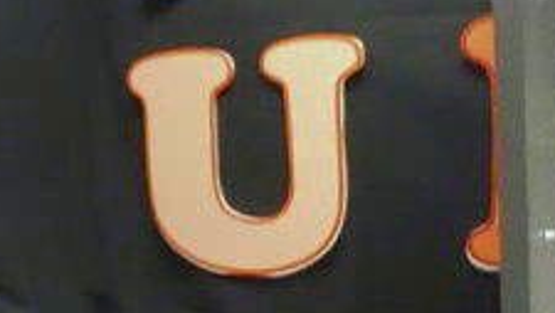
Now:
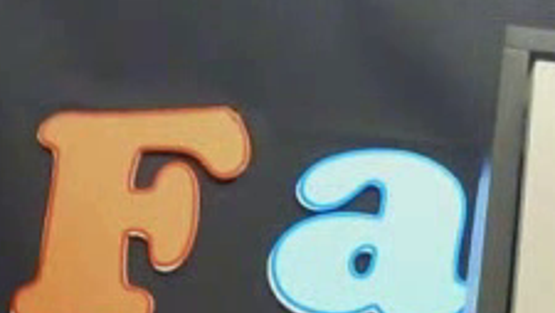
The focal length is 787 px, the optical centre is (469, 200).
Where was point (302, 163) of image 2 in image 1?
out of view
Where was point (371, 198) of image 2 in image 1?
out of view
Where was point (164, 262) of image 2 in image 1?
out of view
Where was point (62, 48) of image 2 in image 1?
out of view
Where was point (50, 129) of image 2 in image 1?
out of view
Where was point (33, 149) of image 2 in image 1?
out of view
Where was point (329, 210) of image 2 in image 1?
out of view
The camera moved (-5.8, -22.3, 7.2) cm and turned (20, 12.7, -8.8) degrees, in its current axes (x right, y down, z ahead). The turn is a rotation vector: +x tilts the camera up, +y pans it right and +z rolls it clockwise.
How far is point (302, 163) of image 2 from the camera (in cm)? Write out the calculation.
Match in image 1: out of view, so can't triangulate
Estimated depth ≈ 92.5 cm
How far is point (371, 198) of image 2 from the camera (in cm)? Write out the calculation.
Match in image 1: out of view, so can't triangulate
Estimated depth ≈ 91.0 cm
